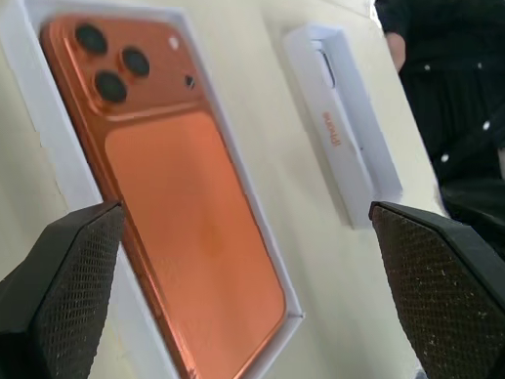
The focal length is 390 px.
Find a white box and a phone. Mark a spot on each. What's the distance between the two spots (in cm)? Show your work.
White box: at (28, 8), depth ≈ 13.7 cm
Phone: at (126, 75), depth ≈ 15.3 cm
Difference in the image plane ≈ 3.8 cm
Depth difference = 15.3 - 13.7 = 1.6 cm
Total distance = √(difference in the image plane² + depth difference²) = √(3.8² + 1.6²) = 4.1 cm
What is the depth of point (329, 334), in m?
0.252
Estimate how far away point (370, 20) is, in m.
0.607
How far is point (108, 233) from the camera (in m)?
0.093
